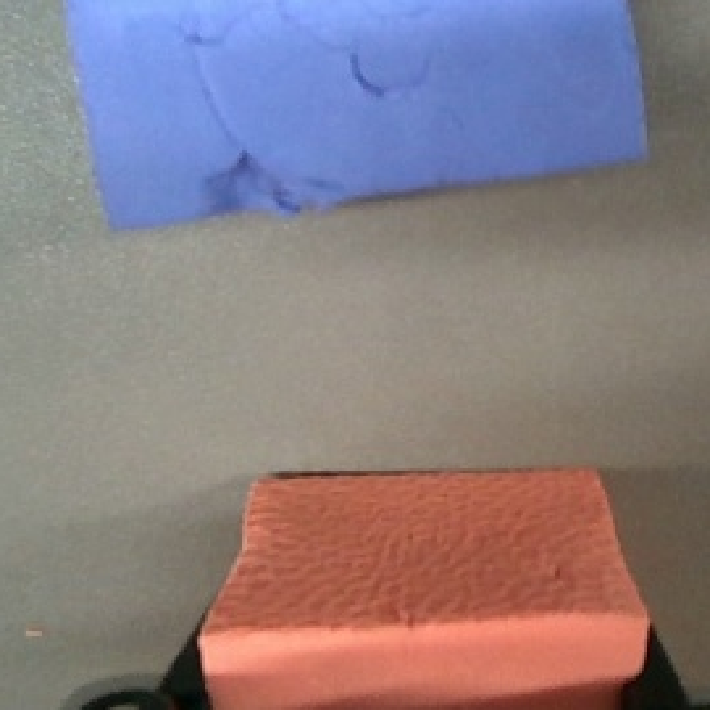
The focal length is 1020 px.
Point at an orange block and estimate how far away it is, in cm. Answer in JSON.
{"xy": [422, 642], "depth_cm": 12.3}
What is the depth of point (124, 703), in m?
0.119
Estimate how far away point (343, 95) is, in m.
0.107
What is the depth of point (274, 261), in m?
0.170
